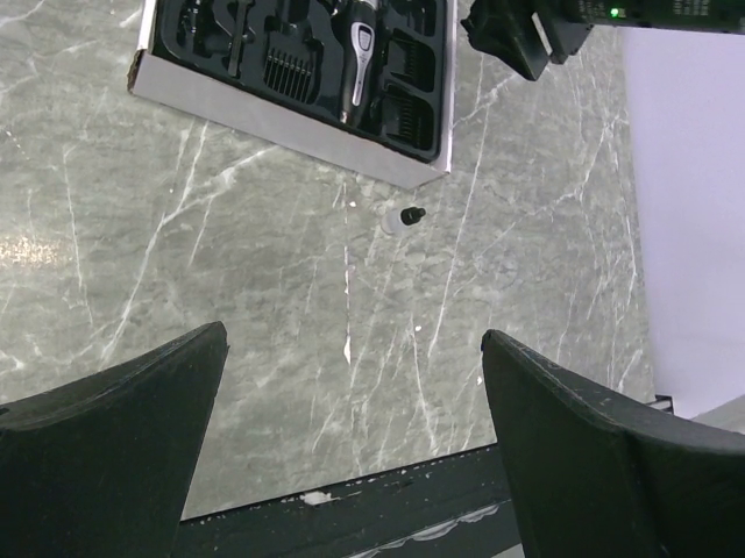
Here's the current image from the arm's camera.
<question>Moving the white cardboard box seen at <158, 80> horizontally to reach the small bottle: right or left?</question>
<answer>Right</answer>
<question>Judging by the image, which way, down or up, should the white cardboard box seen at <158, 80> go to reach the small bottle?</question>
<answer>Down</answer>
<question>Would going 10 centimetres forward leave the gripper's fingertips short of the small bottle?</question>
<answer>Yep</answer>
